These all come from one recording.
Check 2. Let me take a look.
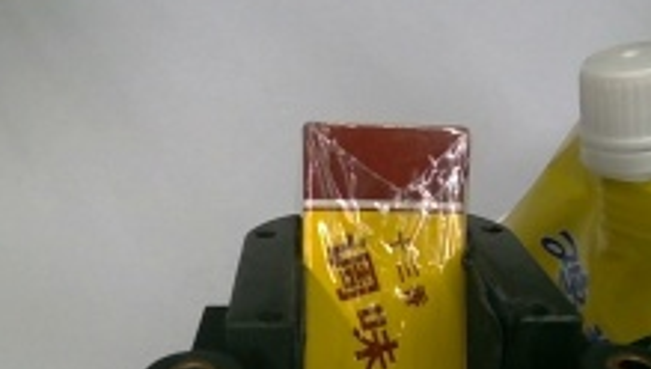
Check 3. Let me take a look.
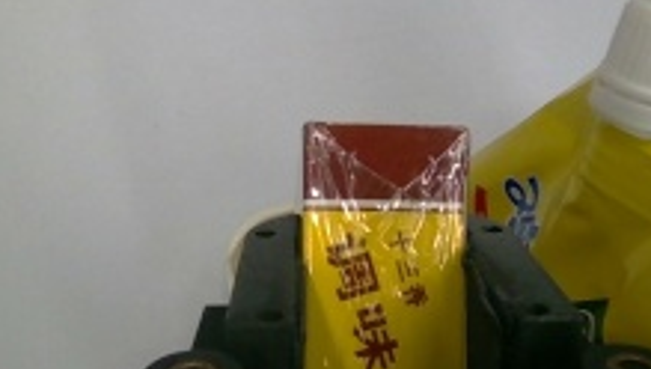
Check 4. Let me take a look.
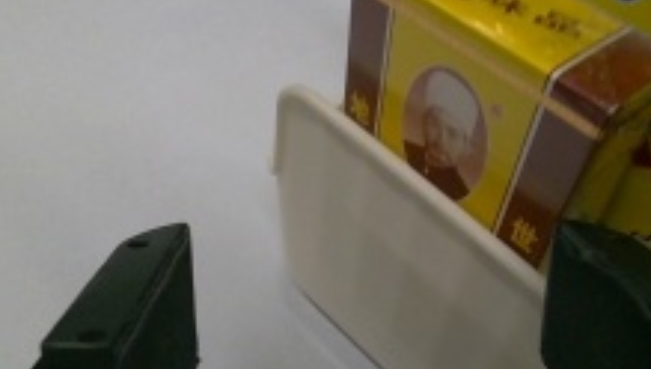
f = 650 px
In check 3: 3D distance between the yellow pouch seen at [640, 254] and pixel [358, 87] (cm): 22.5
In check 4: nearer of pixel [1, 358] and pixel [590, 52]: pixel [590, 52]
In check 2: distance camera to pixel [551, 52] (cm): 37.6
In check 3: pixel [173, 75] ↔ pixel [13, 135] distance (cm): 7.9
